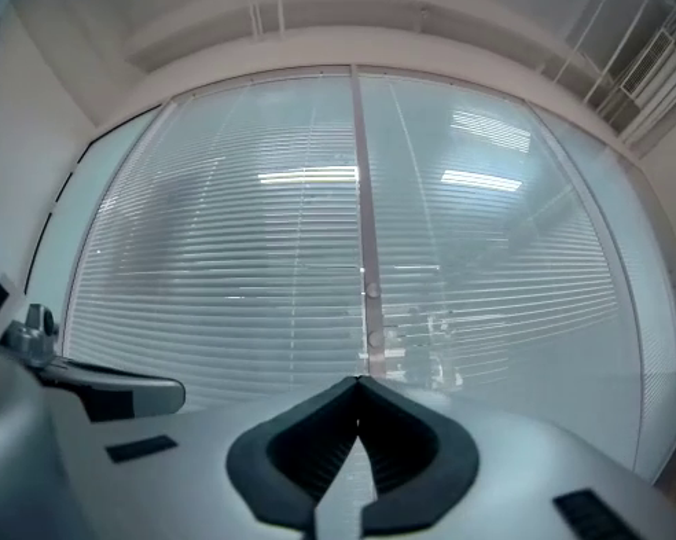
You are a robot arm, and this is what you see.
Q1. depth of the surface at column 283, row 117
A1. 72.0 centimeters from the camera.

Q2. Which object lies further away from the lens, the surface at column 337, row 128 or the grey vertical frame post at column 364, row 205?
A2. I think the surface at column 337, row 128.

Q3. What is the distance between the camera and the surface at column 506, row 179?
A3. Maybe 57.6 centimeters.

